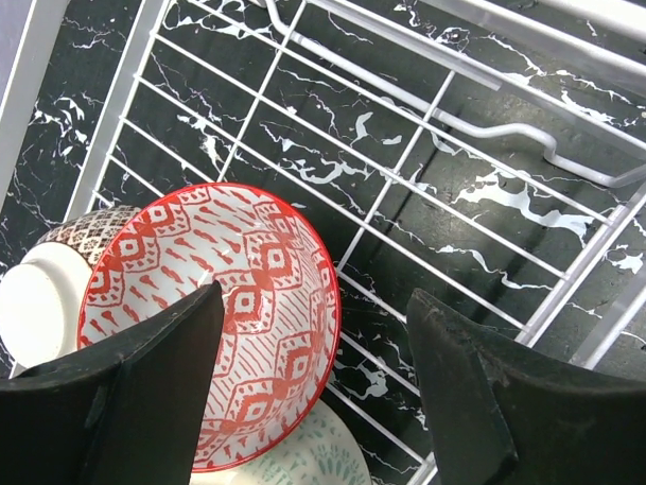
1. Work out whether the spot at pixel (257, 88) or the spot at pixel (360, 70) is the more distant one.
the spot at pixel (257, 88)
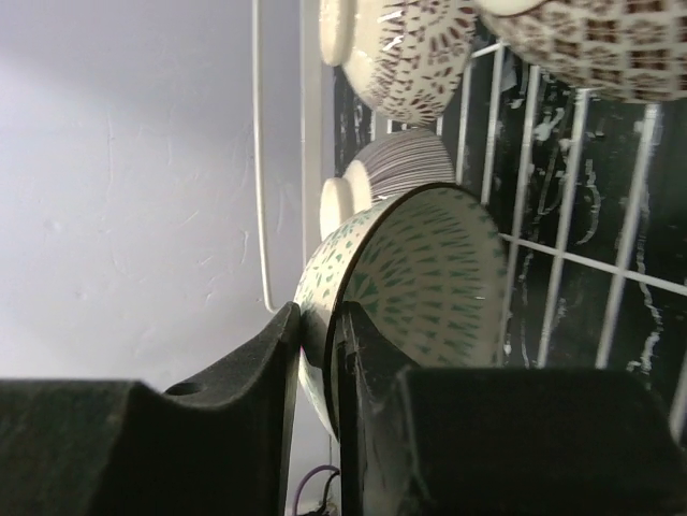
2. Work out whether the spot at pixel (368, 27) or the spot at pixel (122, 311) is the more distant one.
the spot at pixel (122, 311)
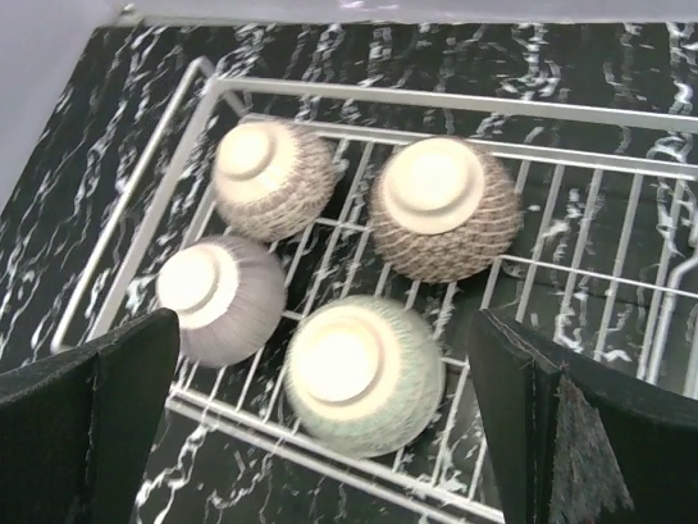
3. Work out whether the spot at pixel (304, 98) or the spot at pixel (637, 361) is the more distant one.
the spot at pixel (304, 98)
